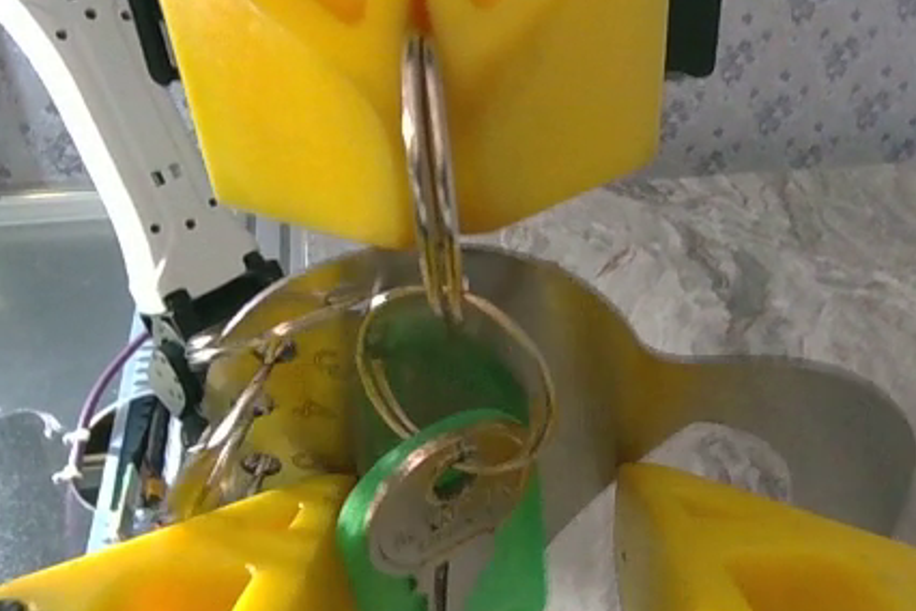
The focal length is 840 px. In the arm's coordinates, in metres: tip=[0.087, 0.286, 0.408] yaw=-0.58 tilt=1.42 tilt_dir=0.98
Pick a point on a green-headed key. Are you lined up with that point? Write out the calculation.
Green-headed key: pixel (435, 547)
Going straight down, the gripper lands at: (489, 510)
Error right in the image ≈ -0.005 m
Error up in the image ≈ -0.008 m
Image right, in the arm's axes = (cos(yaw), sin(yaw)) = (cos(-0.58), sin(-0.58)) = (0.836, -0.548)
Image up, in the arm's axes = (-sin(yaw), cos(yaw)) = (0.548, 0.836)
Move = error right * image right + error up * image up = -0.005 * (0.836, -0.548) + (-0.008) * (0.548, 0.836) = (-0.009, -0.004) m
Goal = tip + move = (0.087, 0.286) + (-0.009, -0.004) = (0.078, 0.282) m
Distance to move = sqrt((-0.009)^2 + (-0.004)^2) = 0.010 m
Lined up (within 0.02 m)? 0.010 < 0.02, so yes
